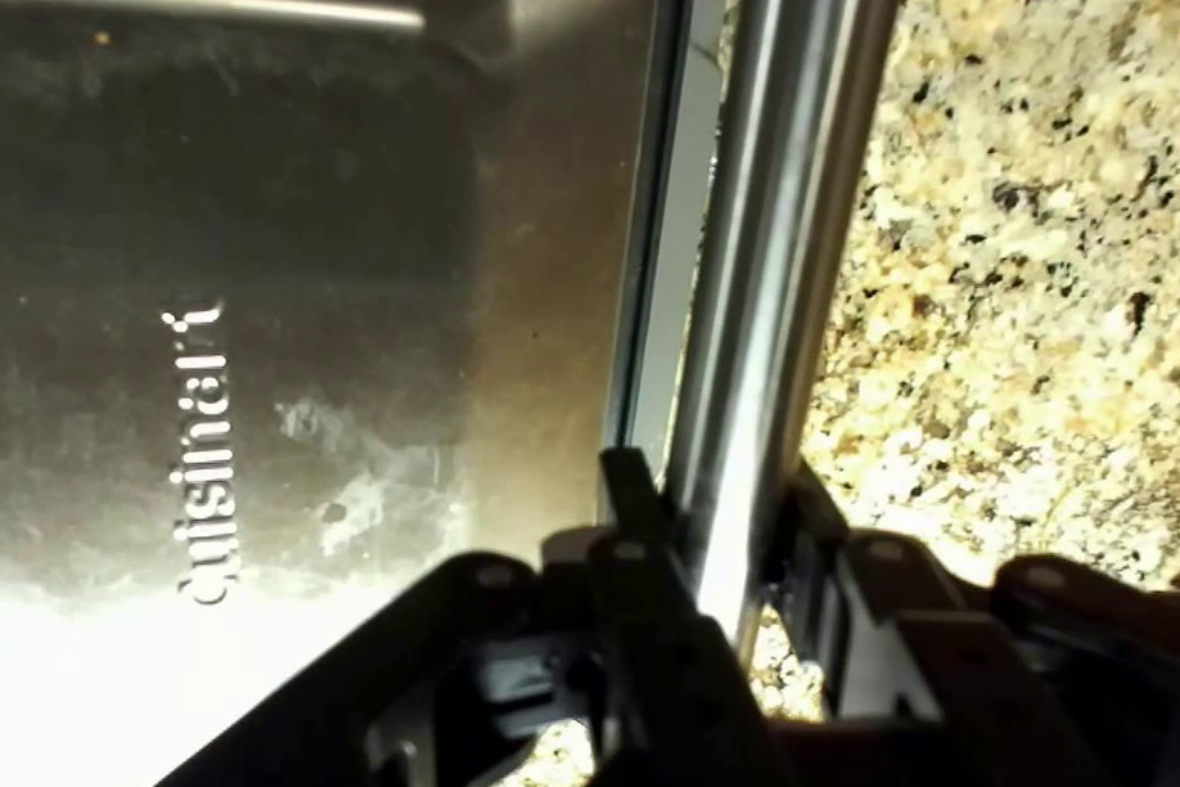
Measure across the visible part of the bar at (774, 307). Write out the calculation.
Real span ≈ 1.9 cm
Edges: (698, 291), (825, 318)
Span in the image = √((825 - 698)² + (318 - 291)²) = 130 px
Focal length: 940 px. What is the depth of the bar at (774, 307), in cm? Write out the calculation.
Distance from the camera = focal length · real span / span in the image = 940 · 1.9 / 130 = 13.7 cm
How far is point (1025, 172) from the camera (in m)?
0.404
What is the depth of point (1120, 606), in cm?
11.4
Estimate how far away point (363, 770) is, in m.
0.089
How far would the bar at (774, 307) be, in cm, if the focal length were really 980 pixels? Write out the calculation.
Distance from the camera = focal length · real span / span in the image = 980 · 1.9 / 130 = 14.3 cm
